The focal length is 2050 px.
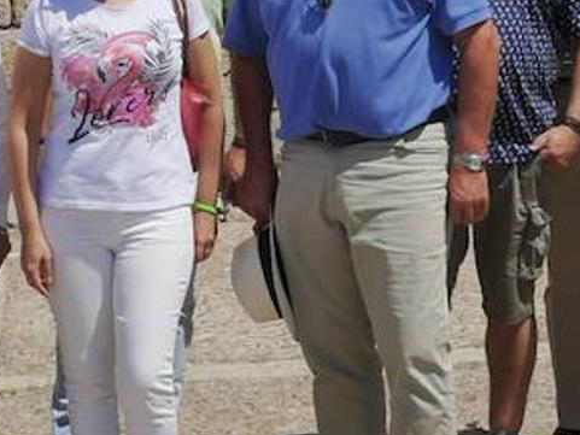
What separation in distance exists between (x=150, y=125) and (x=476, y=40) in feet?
2.64

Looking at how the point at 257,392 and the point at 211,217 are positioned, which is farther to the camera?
the point at 257,392

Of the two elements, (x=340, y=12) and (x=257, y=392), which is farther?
(x=257, y=392)

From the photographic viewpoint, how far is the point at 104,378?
4.84 meters

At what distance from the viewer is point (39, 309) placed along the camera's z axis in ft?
26.7

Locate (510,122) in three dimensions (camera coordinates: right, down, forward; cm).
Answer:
(59, -25, 547)

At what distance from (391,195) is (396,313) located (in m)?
0.28

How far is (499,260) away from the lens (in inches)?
218

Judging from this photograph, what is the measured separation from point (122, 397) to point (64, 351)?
175mm

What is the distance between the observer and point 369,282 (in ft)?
16.0

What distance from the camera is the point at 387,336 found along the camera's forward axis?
16.0ft

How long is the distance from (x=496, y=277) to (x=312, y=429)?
3.61 feet

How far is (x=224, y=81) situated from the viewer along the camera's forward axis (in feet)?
31.8

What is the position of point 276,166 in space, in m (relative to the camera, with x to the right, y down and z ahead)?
(-0.04, -0.14, 5.59)

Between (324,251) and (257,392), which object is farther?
(257,392)

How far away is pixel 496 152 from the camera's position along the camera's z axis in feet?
17.9

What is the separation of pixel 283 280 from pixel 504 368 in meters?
0.90

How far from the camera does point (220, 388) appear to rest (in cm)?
689

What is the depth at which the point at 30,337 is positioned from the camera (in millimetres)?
7668

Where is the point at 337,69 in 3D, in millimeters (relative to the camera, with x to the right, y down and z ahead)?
(110, -347, 4781)

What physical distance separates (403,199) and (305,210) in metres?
0.24
